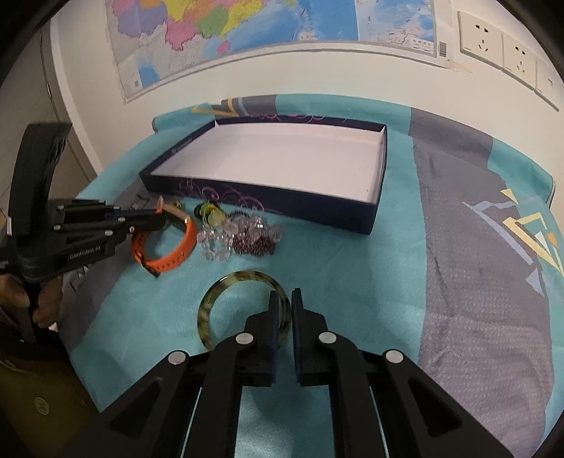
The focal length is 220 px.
> How far away does the spot at pixel [289, 193] sit from the point where this was shot, in cm? A rough figure will do. Answer in a sentence.
The picture puts the spot at pixel [289, 193] at a depth of 16cm.
> How far away does the spot at pixel [285, 397] sit from the point where this was shot, in cm? A rough figure will do. Answer in a sentence.
The picture puts the spot at pixel [285, 397] at a depth of 10cm.
> How far away does the spot at pixel [200, 198] sit from the point where this was shot, in cm? A rough figure will do. Answer in a sentence.
The picture puts the spot at pixel [200, 198] at a depth of 22cm.
> How far away does the spot at pixel [277, 219] sit from the point where this was shot, in cm? A rough figure will do. Answer in a sentence.
The picture puts the spot at pixel [277, 219] at a depth of 19cm.
